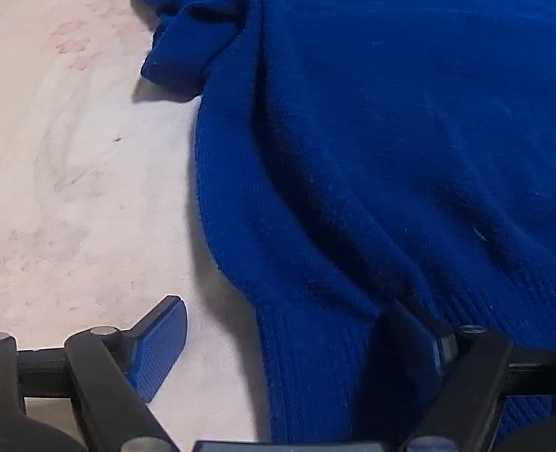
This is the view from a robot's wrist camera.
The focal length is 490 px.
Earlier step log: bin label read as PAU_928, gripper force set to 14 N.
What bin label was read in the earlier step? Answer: PAU_928
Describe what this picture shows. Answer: A blue knitted garment with ribbed edging lies rumpled on a pale, stained surface, with two dark gripper fingers with blue pads reaching in from the bottom.
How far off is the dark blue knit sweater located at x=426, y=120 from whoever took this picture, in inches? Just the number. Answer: 8.1
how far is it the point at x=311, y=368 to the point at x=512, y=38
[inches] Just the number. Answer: 8.9
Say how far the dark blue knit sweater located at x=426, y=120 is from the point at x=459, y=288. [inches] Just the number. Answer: 3.4
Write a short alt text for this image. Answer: Robot gripper over a blue knit garment
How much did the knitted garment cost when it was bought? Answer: The photo can't show what the garment cost.
